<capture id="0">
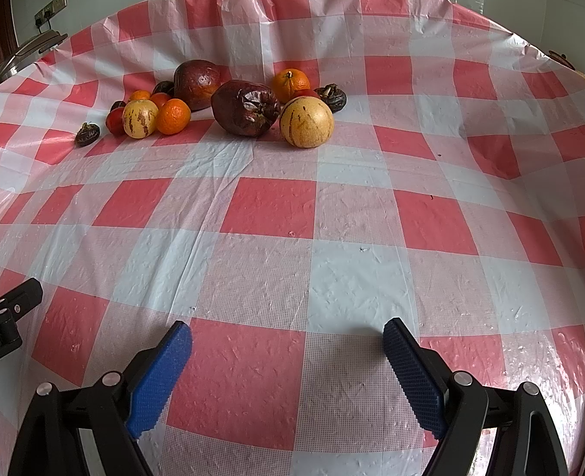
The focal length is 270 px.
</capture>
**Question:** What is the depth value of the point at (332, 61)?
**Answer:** 25.7 cm.

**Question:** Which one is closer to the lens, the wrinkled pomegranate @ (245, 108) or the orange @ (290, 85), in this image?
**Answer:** The wrinkled pomegranate.

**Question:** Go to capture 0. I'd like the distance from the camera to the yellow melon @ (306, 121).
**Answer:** 19.1 cm.

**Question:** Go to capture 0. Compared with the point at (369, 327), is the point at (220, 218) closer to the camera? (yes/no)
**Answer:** No.

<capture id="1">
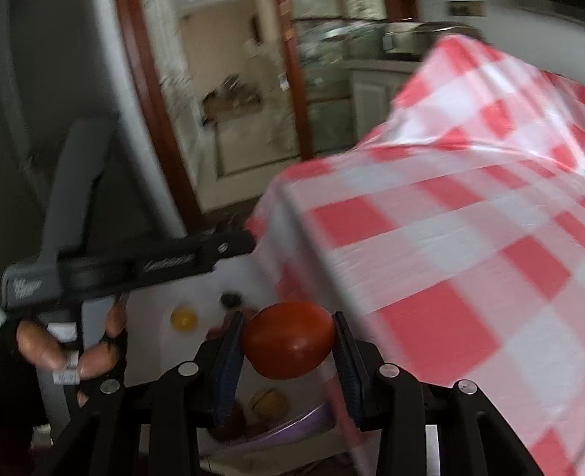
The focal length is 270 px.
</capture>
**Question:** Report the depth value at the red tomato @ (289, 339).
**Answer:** 9.7 cm.

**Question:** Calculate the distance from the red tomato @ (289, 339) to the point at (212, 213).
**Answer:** 161.7 cm.

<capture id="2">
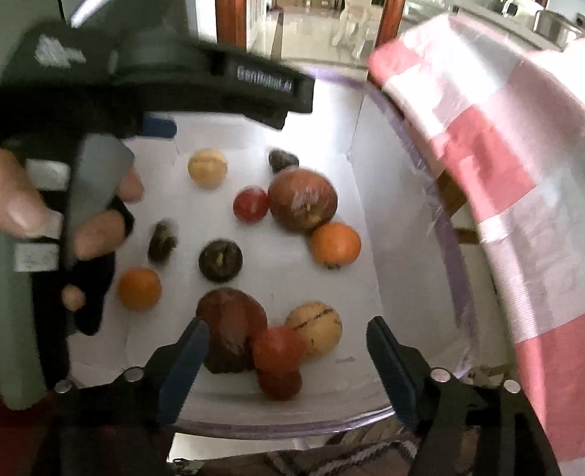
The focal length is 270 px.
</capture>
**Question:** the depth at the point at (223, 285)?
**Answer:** 23.3 cm.

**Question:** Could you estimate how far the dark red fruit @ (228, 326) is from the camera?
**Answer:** 17.0 cm.

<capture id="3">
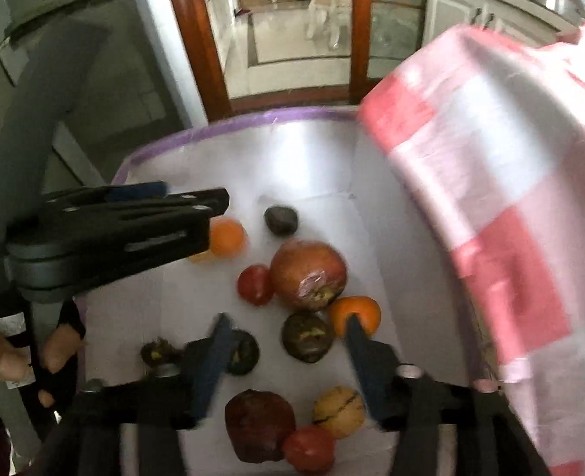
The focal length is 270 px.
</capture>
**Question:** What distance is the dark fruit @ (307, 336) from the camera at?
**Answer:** 20.3 cm.

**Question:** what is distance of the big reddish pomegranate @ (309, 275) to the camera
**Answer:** 20.4 cm.

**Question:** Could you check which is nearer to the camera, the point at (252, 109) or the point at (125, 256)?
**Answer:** The point at (125, 256).

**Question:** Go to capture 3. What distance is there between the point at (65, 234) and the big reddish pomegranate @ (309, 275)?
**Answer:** 16.8 cm.

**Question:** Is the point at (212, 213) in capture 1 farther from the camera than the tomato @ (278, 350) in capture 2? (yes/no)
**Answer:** Yes.

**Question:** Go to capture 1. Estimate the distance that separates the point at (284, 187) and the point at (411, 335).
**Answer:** 19.2 cm.

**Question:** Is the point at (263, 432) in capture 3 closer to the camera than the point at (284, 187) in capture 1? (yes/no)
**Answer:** Yes.

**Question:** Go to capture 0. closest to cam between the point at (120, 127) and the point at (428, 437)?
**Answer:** The point at (428, 437).

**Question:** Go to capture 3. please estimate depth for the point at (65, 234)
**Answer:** 6.3 cm.

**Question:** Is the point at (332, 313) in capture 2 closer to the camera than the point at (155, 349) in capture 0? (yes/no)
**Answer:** No.

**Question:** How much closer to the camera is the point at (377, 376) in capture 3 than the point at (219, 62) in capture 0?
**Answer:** 19.6 cm.

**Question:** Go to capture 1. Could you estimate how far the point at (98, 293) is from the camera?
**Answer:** 9.7 cm.

